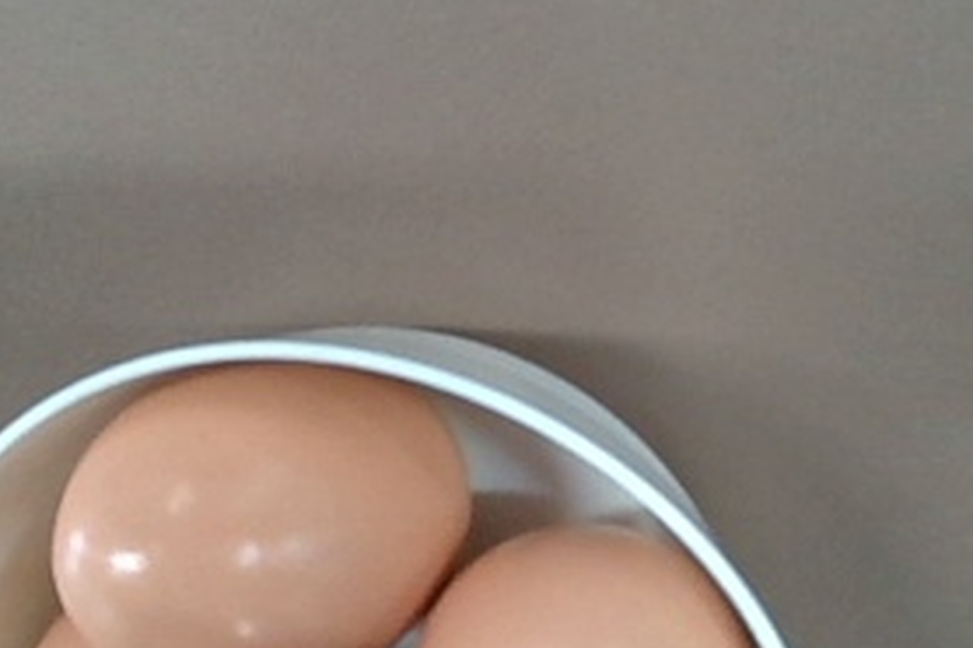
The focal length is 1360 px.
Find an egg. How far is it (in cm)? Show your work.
Location: (264, 520)
Endpoints: (54, 532), (463, 532)
Apparent size = 463 - 54 = 409 px
Real size ≈ 5.1 cm
Distance = focal length * real size / apparent size = 1360 * 5.1 / 409 = 17.0 cm
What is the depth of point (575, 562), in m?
0.164
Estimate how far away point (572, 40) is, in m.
0.175
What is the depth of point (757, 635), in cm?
15.2
